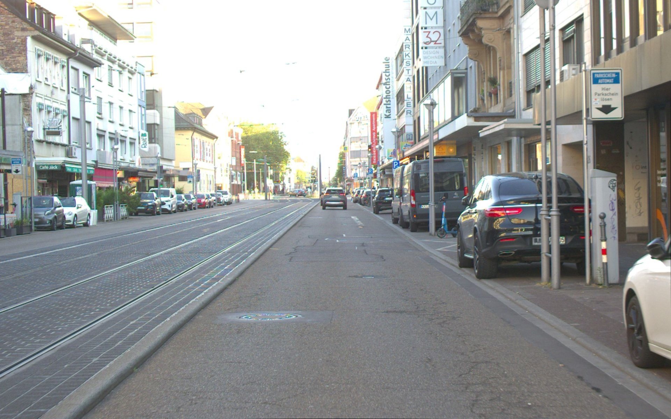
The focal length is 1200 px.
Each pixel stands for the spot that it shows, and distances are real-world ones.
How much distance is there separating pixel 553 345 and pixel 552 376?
5.84 ft

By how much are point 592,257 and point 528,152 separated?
2329 centimetres

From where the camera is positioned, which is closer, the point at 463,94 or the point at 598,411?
the point at 598,411

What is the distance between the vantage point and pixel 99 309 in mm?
14724

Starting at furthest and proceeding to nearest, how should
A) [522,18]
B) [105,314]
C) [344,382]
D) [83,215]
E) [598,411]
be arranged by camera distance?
[83,215]
[522,18]
[105,314]
[344,382]
[598,411]

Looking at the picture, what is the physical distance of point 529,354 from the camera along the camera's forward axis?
435 inches

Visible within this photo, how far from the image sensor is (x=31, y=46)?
66.3m

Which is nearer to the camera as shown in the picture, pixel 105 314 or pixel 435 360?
pixel 435 360

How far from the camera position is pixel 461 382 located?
9.56m

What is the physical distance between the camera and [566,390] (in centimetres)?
906

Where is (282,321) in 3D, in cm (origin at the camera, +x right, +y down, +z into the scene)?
(-59, 134, 1389)

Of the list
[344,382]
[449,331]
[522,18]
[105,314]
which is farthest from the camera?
[522,18]

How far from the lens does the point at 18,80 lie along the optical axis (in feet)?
216

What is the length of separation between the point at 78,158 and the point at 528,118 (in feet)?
107

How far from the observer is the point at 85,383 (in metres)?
9.05

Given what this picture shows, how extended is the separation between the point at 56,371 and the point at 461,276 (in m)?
11.8

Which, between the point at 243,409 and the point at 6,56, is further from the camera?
the point at 6,56

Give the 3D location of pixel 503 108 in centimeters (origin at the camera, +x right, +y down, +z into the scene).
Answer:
(693, -393, 4877)

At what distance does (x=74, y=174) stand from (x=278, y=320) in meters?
61.1

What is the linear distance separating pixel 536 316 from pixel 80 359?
20.1ft

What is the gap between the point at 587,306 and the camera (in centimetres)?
1506

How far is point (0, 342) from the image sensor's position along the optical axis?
38.0 ft

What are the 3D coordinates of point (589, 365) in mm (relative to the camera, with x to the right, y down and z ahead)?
(2227, 1385, 10412)
